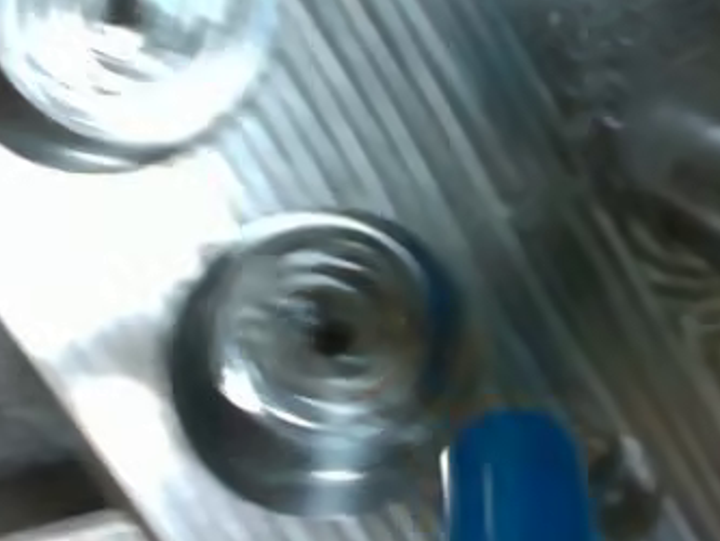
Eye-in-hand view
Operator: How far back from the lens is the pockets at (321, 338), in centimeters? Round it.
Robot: roughly 17 cm
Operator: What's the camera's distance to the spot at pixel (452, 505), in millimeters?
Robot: roughly 131 mm
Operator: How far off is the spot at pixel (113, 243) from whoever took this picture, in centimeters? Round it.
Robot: roughly 17 cm
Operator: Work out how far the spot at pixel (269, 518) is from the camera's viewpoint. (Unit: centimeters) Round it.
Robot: roughly 17 cm
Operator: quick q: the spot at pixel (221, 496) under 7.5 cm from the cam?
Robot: no
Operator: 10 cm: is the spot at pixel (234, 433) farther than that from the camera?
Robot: yes
